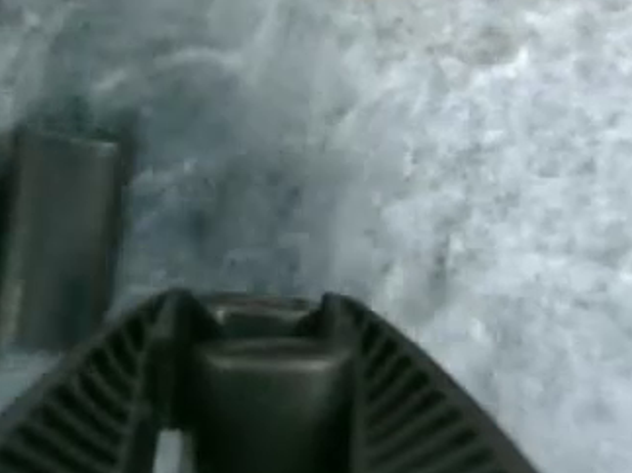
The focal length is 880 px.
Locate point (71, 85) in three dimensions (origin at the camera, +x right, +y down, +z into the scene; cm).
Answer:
(-4.0, -2.5, 14.1)

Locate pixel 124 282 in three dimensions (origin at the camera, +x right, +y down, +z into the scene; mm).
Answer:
(-31, 7, 141)

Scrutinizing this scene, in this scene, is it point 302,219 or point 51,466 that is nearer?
point 51,466

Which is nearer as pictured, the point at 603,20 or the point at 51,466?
the point at 51,466

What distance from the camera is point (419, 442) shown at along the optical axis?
98mm

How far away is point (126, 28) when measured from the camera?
0.139 meters

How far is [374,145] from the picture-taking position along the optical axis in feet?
0.443

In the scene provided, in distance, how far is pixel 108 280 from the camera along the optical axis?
0.430ft

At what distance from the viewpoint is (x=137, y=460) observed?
97 mm

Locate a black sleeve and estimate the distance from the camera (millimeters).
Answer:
(269,411), 104 millimeters

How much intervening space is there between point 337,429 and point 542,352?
42 millimetres

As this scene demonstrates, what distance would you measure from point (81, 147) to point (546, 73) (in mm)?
70

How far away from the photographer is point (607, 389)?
132mm

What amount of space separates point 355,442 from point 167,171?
57 mm

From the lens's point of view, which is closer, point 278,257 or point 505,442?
point 505,442

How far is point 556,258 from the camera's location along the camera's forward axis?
13.2 cm

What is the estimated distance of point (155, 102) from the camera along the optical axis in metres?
0.139

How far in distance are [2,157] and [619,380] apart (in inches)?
3.99
